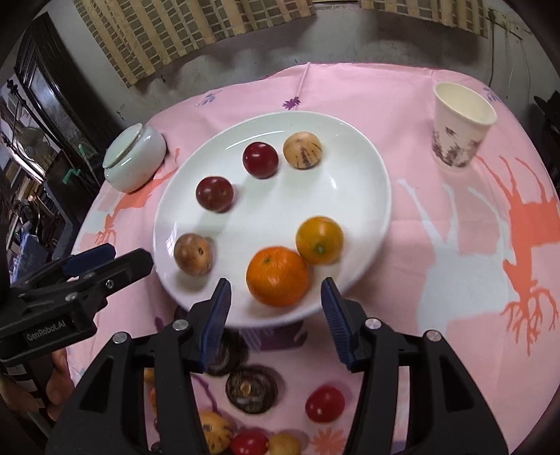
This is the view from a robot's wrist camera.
### How far into the scene is the point at [408, 354], counting from the camera, in centimetres? A rough figure will do. Leave out the unit.
6

### Does the camera see the point at [357, 194] at a greater distance than the point at [334, 243]? Return a boolean.
true

### Measure the point at [433, 373] to the point at [325, 156], straight line. In centimetres, please. A rough figure will do. Leave out the unit.
23

### Would you say the point at [325, 156] lies more than 10 centimeters from where the camera is? Return a boolean.
true

### Say the depth of the point at [430, 179]. In centimetres, please. A rough figure will do. Leave out the unit.
18

### Between the point at [433, 373] and the point at [146, 214], what's closest to the camera?
point at [433, 373]

### Next, the distance between the point at [357, 194] and the point at [408, 354]. In centimetres, please. A rough figure will do. Leave out the unit.
16

